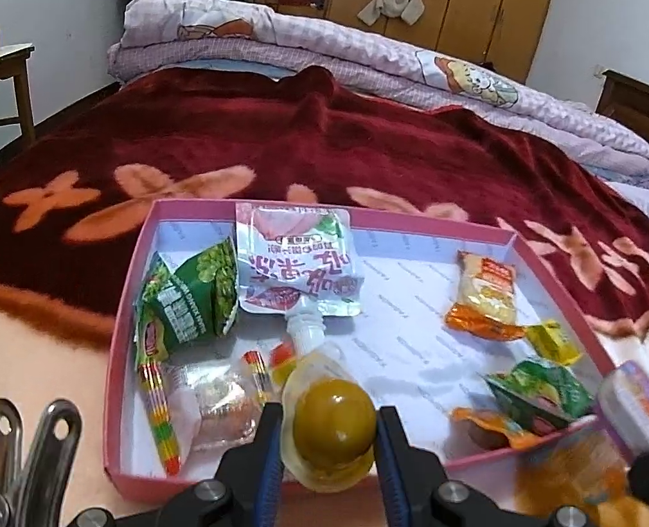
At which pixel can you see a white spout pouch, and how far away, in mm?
<297, 268>, 206 mm
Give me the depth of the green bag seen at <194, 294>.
About 167 mm from the camera.
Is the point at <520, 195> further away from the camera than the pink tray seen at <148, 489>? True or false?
true
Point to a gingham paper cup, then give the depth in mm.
This photo doesn't show any gingham paper cup.
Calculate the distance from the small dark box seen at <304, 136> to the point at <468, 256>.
This photo doesn't show any small dark box.
